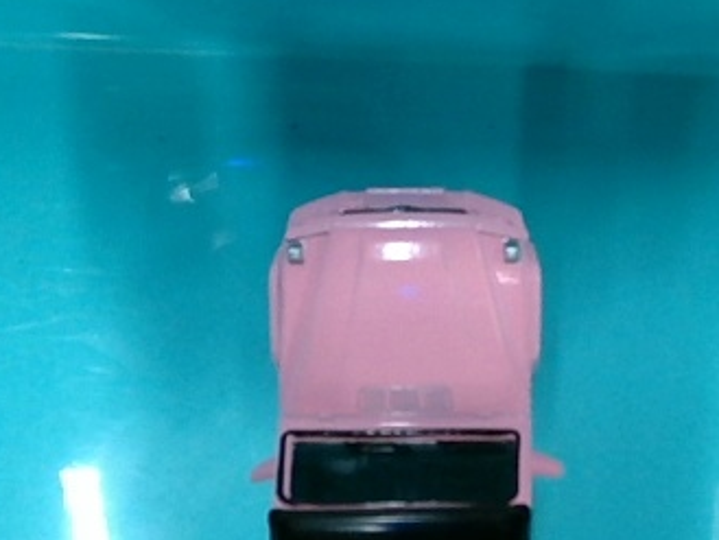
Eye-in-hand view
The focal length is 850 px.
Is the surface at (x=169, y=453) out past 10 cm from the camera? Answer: Yep.
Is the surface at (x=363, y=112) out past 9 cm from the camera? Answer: Yep.
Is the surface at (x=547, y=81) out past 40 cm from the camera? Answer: Nope.
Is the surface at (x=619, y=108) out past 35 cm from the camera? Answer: Nope.
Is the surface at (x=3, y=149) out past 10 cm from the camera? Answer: Yep.
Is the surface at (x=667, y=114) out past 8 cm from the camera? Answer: Yep.
